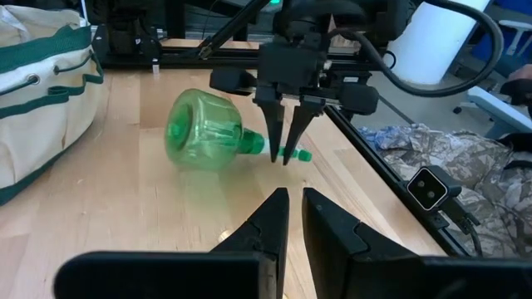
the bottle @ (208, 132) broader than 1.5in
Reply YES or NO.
YES

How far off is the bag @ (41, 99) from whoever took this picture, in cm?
25.5

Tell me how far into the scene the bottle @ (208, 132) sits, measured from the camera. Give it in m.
0.277

